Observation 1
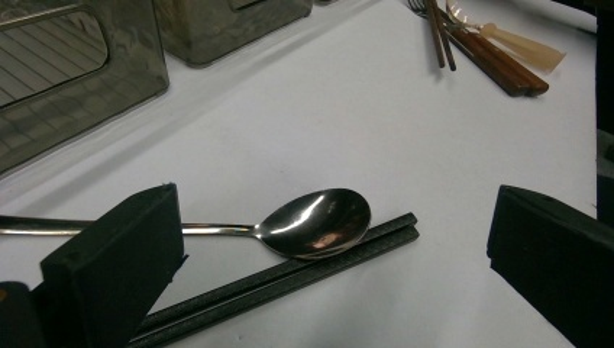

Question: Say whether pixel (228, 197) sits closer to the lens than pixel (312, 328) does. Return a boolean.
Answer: False

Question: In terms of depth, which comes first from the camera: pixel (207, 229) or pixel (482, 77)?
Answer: Pixel (207, 229)

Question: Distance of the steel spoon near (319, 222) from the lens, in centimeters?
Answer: 14.5 cm

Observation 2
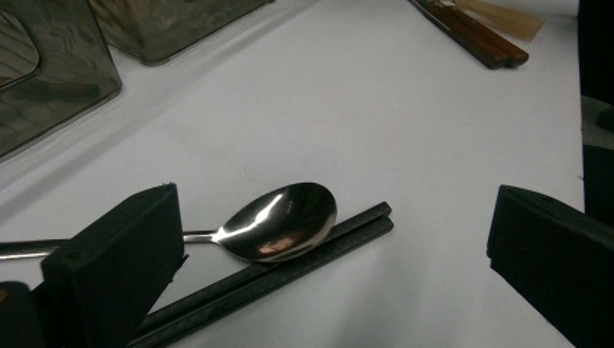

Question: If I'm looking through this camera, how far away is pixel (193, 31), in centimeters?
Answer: 22.2 cm

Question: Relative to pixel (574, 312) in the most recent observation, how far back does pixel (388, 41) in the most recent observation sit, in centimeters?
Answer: 20.8 cm

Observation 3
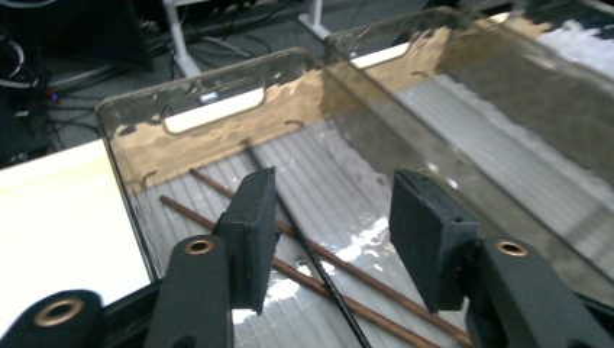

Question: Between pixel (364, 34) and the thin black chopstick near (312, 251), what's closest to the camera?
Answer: The thin black chopstick near (312, 251)

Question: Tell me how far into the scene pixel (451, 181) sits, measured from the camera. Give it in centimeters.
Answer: 19.8 cm

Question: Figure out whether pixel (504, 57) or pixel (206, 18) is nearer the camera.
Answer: Pixel (504, 57)

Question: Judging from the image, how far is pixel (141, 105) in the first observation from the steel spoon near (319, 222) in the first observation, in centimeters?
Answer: 13.5 cm

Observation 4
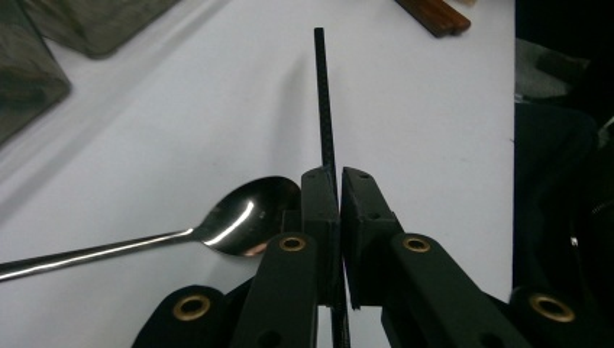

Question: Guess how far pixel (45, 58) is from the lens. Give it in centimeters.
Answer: 16.2 cm

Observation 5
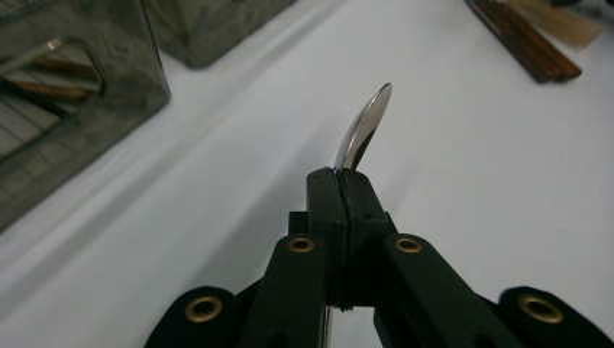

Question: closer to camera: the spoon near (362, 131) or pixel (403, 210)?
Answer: The spoon near (362, 131)

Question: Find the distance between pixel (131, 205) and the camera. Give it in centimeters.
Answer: 15.3 cm

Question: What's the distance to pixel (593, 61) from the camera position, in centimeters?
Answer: 27.2 cm

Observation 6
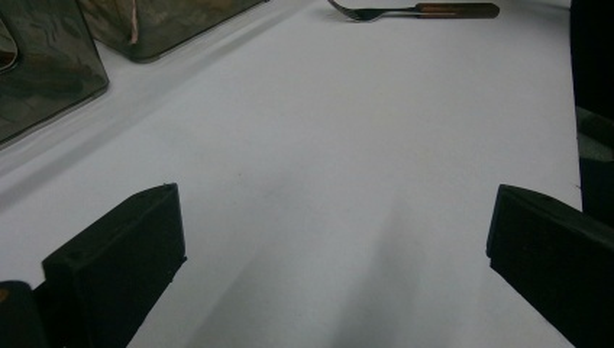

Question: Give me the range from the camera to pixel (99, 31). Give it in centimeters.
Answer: 19.8 cm

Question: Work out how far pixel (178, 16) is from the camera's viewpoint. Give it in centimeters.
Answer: 20.3 cm

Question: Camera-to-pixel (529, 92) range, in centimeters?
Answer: 24.9 cm

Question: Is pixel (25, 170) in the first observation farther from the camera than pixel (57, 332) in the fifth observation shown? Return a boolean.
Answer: True

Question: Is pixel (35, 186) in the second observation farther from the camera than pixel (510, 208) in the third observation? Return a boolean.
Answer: False

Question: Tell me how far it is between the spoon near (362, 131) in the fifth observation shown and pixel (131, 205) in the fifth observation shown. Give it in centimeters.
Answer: 11.6 cm

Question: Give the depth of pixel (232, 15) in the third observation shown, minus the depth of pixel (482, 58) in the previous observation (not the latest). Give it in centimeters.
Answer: 154.1 cm

